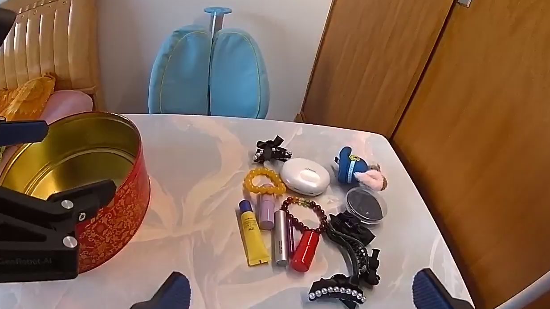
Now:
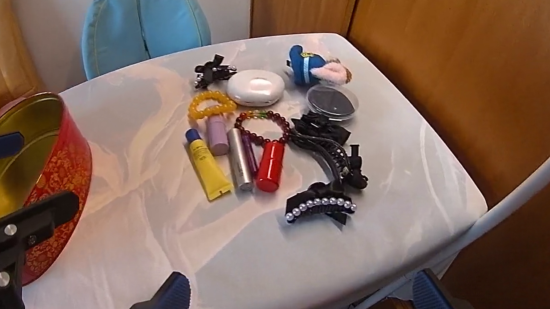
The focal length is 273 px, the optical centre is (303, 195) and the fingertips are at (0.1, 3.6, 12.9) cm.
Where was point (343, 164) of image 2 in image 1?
[363, 263]
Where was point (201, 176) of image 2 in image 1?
[245, 244]
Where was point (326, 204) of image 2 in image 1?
[342, 292]
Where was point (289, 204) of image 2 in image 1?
[314, 286]
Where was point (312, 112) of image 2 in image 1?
[347, 212]
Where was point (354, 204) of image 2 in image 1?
[365, 296]
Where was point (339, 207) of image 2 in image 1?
[352, 297]
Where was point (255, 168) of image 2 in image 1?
[292, 249]
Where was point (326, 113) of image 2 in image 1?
[359, 215]
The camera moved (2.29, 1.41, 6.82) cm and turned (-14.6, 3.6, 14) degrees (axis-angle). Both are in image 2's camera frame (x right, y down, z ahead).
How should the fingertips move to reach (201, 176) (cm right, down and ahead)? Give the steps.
Match in image 1: (245, 244)
Lens distortion: too large to triangulate
Depth by eye ≈ 29.0 cm
Right of the camera ≈ -11.5 cm
Down from the camera ≈ -2.1 cm
Offset = (right, down, depth) − fingertips = (-11.5, -2.1, 29.0) − (0.1, 3.6, 12.9) = (-11.6, -5.7, 16.1) cm
Is that point where the fingertips would close? no
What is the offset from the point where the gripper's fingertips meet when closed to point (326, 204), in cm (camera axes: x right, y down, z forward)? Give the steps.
Match in image 1: (342, 292)
Lens distortion: too large to triangulate
Depth by eye ≈ 27.1 cm
Right of the camera = (x − centre x) × depth / focal length = (326 − 303) × 27.1 / 273 = 2.3 cm
Down from the camera = (y − centre y) × depth / focal length = (204 − 195) × 27.1 / 273 = 0.9 cm
Offset = (right, down, depth) − fingertips = (2.3, 0.9, 27.1) − (0.1, 3.6, 12.9) = (2.2, -2.7, 14.2) cm
Is that point where the fingertips would close? no
